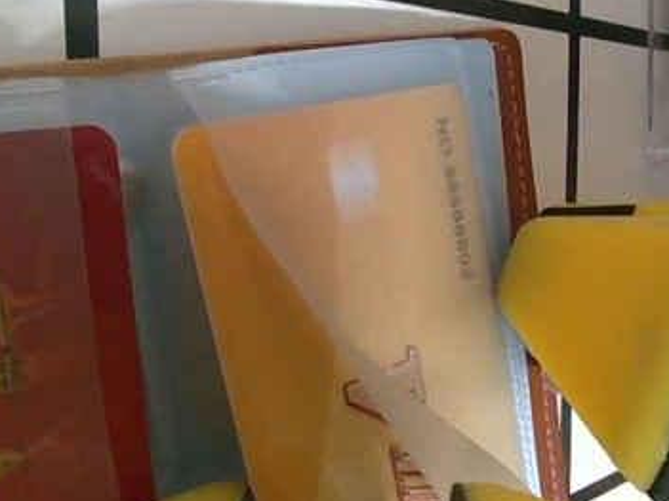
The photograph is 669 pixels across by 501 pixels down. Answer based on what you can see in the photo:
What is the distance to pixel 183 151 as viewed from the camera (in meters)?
0.08

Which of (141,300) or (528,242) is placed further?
(528,242)

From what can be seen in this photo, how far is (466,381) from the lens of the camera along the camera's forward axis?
4.48 inches

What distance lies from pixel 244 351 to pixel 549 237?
5.2 centimetres

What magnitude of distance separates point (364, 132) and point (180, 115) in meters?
0.02

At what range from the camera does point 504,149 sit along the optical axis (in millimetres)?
132

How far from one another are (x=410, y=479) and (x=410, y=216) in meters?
0.04

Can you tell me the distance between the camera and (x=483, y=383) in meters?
0.12

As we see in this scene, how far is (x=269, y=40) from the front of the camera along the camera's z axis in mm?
104

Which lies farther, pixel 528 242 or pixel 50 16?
pixel 528 242

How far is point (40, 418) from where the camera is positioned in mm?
75

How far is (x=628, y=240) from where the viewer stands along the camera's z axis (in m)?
0.10

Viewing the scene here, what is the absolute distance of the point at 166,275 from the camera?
0.305 ft

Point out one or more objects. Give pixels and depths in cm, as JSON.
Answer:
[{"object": "orange card", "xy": [349, 277], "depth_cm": 9.6}]

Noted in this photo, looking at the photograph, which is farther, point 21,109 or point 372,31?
point 372,31

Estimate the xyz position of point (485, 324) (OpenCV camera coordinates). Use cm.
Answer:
(2.3, 1.1, 11.6)

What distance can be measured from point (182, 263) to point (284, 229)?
0.01m

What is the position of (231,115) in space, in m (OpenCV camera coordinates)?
(-0.013, -0.018, 0.098)
